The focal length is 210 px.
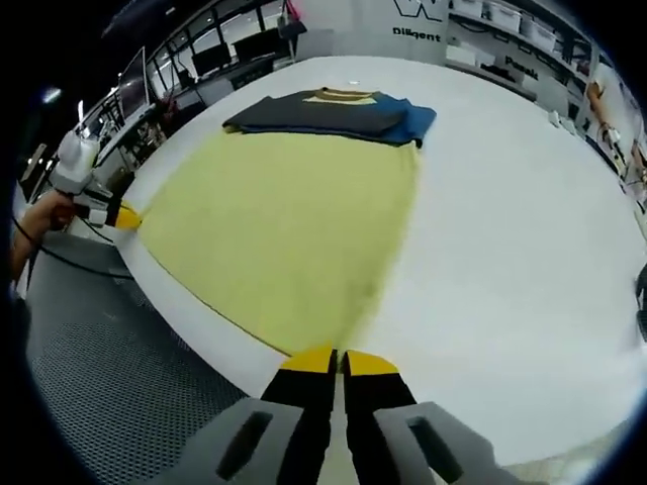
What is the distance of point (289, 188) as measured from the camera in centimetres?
20.3

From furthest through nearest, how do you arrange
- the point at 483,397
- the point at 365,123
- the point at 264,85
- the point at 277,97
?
the point at 264,85, the point at 277,97, the point at 365,123, the point at 483,397

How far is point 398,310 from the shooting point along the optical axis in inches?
5.31

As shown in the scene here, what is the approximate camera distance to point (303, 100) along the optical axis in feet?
1.10

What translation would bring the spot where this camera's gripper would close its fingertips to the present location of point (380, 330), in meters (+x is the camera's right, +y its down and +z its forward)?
(0.018, -0.005, 0.002)

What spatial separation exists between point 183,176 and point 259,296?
0.870 feet

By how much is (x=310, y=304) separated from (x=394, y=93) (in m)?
0.43

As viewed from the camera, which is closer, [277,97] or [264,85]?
[277,97]

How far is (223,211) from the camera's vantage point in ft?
0.66

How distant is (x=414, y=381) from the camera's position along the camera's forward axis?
0.11 meters

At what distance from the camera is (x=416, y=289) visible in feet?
0.46

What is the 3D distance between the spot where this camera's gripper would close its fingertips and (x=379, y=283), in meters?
0.04

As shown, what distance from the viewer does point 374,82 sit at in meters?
0.39

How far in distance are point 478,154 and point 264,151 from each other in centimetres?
28.7

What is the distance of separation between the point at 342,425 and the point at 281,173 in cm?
23.5

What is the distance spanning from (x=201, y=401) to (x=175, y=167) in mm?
383

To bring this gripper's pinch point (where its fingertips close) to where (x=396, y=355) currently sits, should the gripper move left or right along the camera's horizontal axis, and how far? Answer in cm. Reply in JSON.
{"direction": "right", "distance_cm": 2.7}

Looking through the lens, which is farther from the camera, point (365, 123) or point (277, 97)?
point (277, 97)

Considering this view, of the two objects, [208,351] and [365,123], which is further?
[365,123]

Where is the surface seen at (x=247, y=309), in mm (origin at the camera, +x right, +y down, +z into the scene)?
(-66, 42, 146)

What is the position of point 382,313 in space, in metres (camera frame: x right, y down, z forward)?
(0.031, 0.040, 0.135)

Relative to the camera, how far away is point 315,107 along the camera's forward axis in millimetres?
301

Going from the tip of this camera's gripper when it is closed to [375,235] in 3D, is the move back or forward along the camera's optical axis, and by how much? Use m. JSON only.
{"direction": "forward", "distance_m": 0.037}

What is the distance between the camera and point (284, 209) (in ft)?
0.62

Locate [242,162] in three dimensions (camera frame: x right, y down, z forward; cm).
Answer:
(-12.3, -12.0, 24.3)

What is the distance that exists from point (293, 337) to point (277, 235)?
0.09 metres

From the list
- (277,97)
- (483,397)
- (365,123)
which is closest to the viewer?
(483,397)
